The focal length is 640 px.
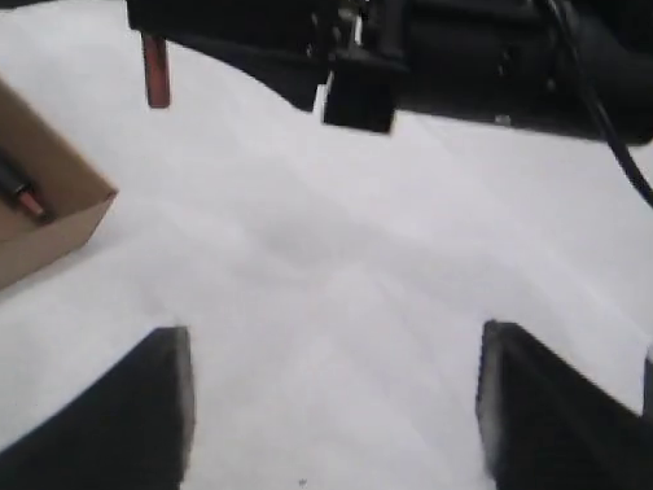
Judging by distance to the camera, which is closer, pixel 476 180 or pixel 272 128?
pixel 272 128

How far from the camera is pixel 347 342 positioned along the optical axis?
452mm

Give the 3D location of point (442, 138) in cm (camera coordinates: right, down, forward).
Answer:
(13.0, -12.0, 70.7)

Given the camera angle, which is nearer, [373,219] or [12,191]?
[12,191]

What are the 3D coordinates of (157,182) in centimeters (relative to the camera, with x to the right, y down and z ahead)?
(-11.6, -4.3, 43.9)

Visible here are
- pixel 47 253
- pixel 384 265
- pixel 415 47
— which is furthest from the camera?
pixel 384 265

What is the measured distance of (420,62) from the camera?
22.5 centimetres

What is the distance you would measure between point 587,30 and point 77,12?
1.373ft

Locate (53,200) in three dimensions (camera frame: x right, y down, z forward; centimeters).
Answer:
(-15.3, -2.5, 36.2)

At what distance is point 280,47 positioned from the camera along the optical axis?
0.230m

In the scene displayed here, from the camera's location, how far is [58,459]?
3.04 inches

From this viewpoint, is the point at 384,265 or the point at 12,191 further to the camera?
the point at 384,265

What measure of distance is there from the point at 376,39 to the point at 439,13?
0.024 meters

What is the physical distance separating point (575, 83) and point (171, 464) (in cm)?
18.0

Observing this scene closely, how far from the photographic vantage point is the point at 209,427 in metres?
0.353

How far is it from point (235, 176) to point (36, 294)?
187 mm

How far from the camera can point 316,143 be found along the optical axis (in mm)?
583

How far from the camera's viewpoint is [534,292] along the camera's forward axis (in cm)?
64.0

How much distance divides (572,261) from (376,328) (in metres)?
0.299

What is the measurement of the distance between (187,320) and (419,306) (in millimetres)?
209

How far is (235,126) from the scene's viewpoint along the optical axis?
1.735ft

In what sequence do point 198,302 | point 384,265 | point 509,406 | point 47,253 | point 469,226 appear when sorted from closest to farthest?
1. point 509,406
2. point 47,253
3. point 198,302
4. point 384,265
5. point 469,226

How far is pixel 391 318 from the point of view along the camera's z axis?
496 mm
